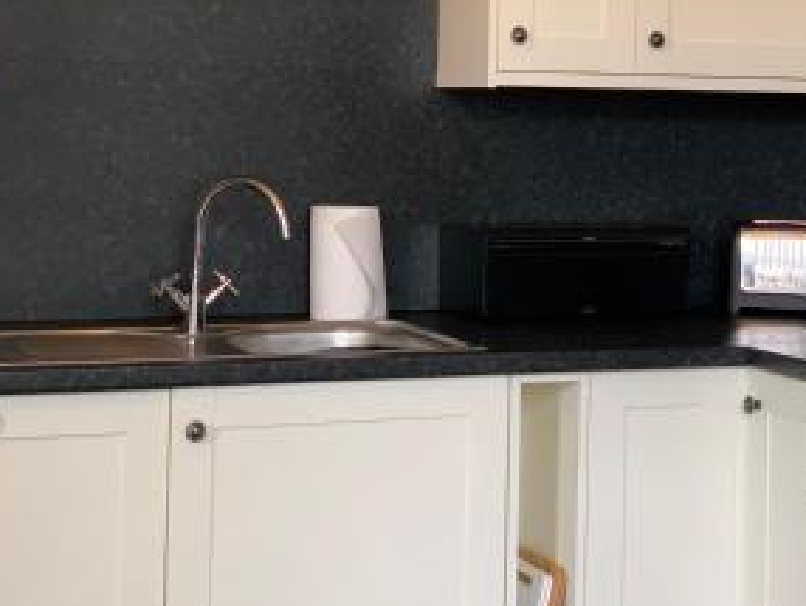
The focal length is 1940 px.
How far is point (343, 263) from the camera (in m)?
3.867
